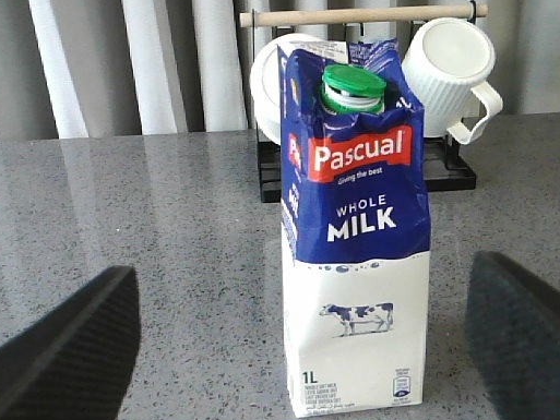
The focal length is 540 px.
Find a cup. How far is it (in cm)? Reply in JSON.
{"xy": [449, 61], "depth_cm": 48.1}
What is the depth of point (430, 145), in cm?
60.9
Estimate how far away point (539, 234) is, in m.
0.48
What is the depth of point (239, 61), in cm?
69.4
